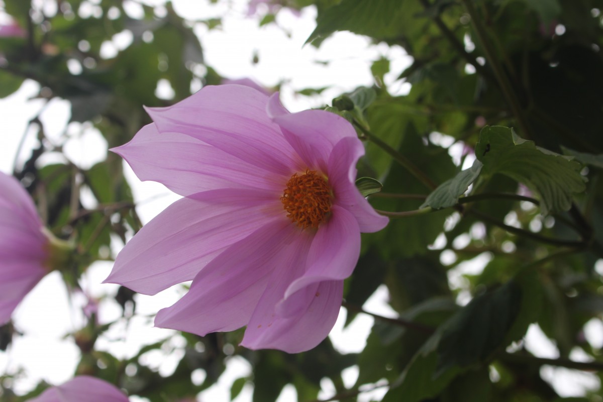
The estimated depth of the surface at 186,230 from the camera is 339 mm.
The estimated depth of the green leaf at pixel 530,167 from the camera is 324 mm.
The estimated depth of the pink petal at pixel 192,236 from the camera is 339 mm.
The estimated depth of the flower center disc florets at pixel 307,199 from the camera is 350 mm.
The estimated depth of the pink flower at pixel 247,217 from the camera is 358 mm.
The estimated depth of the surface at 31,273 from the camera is 507 mm.
